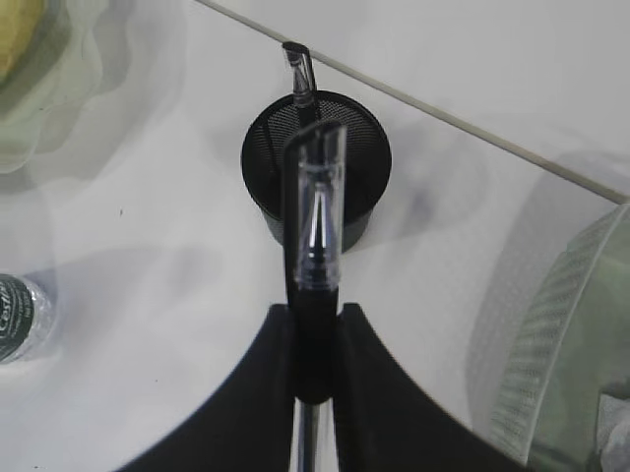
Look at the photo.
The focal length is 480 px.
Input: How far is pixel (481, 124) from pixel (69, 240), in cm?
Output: Close to 32.6 cm.
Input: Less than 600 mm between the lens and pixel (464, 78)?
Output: yes
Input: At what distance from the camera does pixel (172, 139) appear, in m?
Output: Somewhere near 0.381 m.
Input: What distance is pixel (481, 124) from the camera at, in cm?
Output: Approximately 37.9 cm.
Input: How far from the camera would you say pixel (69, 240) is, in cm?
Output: The camera is 36.3 cm from pixel (69, 240).
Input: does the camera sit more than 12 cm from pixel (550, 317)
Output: yes
